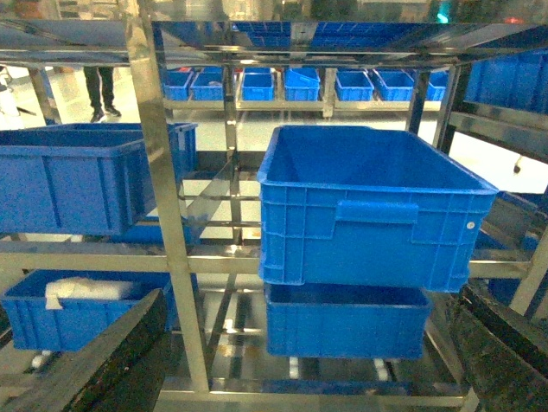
Given the spot at pixel (446,97) and the spot at pixel (53,299), the farther one from the lens is the spot at pixel (446,97).
Given the spot at pixel (189,155) and the spot at pixel (424,320), the farther one from the lens is the spot at pixel (189,155).
Given the spot at pixel (231,97) and the spot at pixel (136,184), the farther one from the lens is the spot at pixel (231,97).
The depth of the spot at pixel (334,352) is 0.916 m.
